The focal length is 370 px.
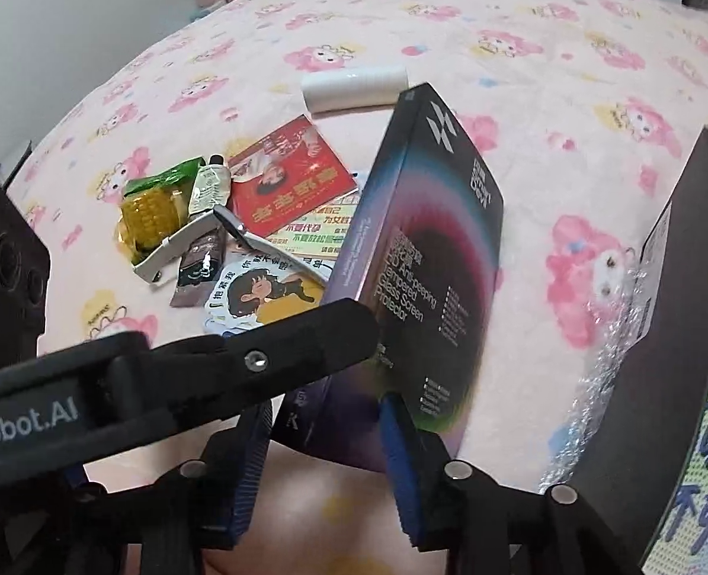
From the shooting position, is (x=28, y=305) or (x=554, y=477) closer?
(x=28, y=305)

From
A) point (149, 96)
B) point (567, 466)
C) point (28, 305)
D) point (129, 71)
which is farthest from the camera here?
point (129, 71)

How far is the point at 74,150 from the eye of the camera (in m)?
0.427

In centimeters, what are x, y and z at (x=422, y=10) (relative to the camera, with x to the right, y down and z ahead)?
(11.4, -42.0, 43.1)

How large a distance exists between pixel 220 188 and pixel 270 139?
0.073 metres

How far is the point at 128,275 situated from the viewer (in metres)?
0.268

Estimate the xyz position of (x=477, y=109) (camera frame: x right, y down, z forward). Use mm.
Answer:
(112, -158, 286)

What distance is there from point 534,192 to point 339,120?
184 millimetres

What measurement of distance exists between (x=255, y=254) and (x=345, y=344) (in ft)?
0.543

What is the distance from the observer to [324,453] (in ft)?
0.361

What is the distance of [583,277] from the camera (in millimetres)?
192

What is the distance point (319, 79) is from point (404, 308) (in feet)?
0.870

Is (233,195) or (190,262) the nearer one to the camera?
(190,262)

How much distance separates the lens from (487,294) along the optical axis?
0.189 m

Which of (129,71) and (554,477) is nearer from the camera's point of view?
(554,477)

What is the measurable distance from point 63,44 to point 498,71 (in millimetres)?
1942

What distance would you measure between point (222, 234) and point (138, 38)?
197.1 centimetres

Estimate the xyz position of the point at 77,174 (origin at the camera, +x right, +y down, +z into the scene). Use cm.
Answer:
(-37.6, -16.4, 38.0)

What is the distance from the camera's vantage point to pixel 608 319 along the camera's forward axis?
17.8cm

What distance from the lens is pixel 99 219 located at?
0.311 metres

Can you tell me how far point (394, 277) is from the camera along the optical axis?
0.134 metres

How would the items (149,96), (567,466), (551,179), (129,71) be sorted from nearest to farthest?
(567,466), (551,179), (149,96), (129,71)

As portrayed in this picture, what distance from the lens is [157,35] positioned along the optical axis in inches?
56.07
